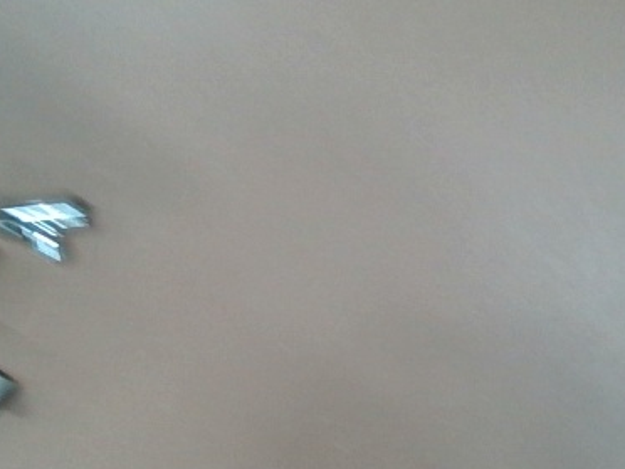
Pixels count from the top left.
(1) Straight-line distance, pixel (610, 88) to pixel (251, 179) (m)? Number only.
Solution: 0.239
(2) How far apart are pixel (454, 207) and pixel (330, 400) in real space, point to point (m)? Number only.
Solution: 0.161
(3) Estimate depth: pixel (140, 32). [m] Number only.
Solution: 0.425
(4) How far into the scene is pixel (251, 179), counting from the camera (m)? Number only.
Solution: 0.437
(5) How far apart are pixel (140, 32) and pixel (346, 463) in real space, point to point (m)? Number only.
Solution: 0.328
(6) Range to pixel (346, 463) (m)? Number only.
Solution: 0.467
